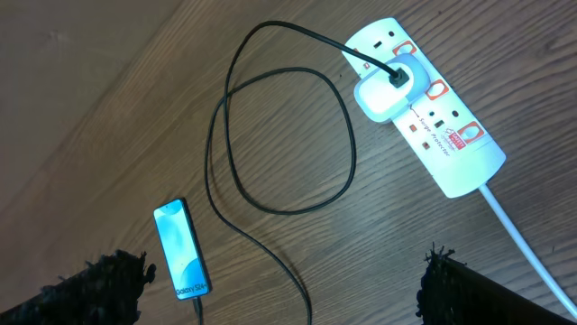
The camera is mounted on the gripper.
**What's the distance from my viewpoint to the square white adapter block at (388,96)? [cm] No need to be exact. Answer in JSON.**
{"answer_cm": 29}

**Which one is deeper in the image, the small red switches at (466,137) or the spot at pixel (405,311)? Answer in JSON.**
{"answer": "spot at pixel (405,311)"}

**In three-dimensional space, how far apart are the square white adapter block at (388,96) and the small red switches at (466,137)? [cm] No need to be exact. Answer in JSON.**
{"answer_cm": 9}

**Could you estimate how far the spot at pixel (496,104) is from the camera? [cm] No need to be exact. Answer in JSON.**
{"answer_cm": 30}

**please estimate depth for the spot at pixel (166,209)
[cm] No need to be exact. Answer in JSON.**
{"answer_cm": 49}

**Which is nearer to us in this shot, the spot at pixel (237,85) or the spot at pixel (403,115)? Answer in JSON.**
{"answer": "spot at pixel (403,115)"}

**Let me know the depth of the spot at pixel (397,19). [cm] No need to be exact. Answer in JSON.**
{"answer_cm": 34}

